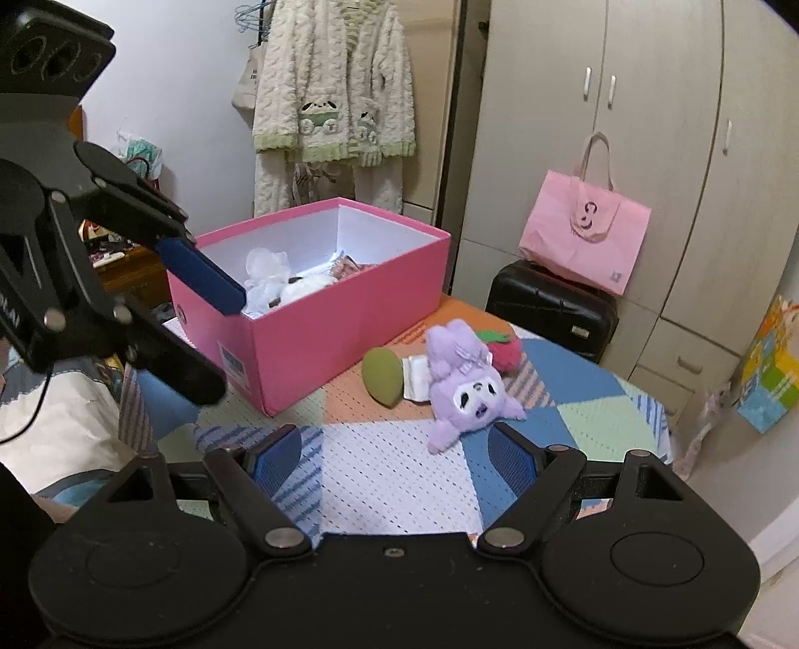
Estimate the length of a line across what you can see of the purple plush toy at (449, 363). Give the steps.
Actual span ≈ 10.1 cm
Opposite edges: (435, 326), (476, 430)
Span in pixels = √((476 - 435)² + (430 - 326)²) = 112 px
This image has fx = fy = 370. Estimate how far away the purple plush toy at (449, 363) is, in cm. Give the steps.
Distance = focal length × actual span / span in pixels = 370 × 10.1 / 112 = 33.4 cm
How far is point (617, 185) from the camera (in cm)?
83.3
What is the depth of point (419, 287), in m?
0.441
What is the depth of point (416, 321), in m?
0.474
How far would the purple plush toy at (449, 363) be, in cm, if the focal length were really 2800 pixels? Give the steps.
Distance = focal length × actual span / span in pixels = 2800 × 10.1 / 112 = 252.5 cm
